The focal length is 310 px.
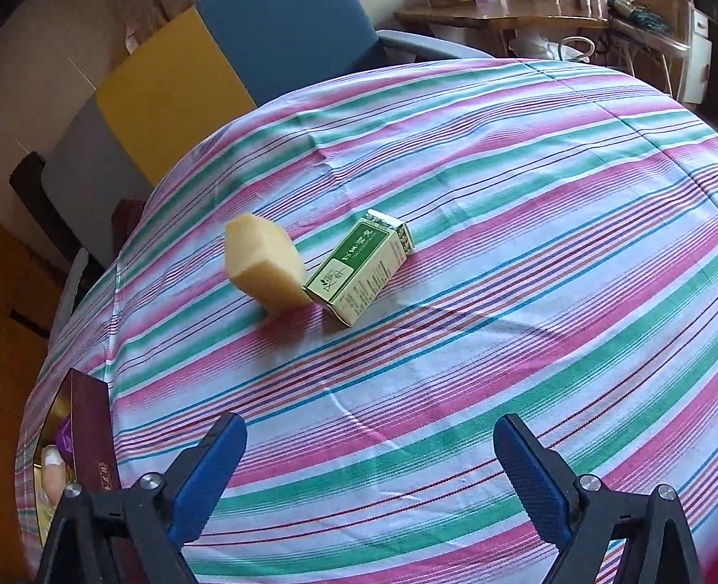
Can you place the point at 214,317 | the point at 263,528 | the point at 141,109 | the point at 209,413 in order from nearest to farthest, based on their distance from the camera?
the point at 263,528, the point at 209,413, the point at 214,317, the point at 141,109

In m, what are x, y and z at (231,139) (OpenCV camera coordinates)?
(-0.154, -0.188, 0.327)

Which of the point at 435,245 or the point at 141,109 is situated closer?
the point at 435,245

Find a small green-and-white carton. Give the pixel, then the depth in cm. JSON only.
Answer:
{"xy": [359, 265], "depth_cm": 18.6}

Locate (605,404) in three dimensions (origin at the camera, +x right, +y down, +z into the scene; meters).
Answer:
(0.129, 0.055, 0.118)

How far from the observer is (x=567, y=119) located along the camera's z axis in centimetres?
24.0

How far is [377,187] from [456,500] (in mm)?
239

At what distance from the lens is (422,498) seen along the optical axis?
130 mm

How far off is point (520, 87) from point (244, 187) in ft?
1.160

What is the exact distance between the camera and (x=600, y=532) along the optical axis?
0.038 meters

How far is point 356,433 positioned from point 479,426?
0.067m

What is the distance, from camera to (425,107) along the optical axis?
1.020 feet

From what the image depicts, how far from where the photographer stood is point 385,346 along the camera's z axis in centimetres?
18.6

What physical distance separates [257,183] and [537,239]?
27.9cm

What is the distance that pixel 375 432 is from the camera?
0.159 meters

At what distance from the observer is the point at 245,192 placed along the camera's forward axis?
0.319 metres

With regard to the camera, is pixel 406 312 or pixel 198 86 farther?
pixel 198 86

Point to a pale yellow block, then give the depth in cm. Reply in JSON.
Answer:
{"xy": [264, 265], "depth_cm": 18.8}

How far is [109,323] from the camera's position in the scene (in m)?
0.335
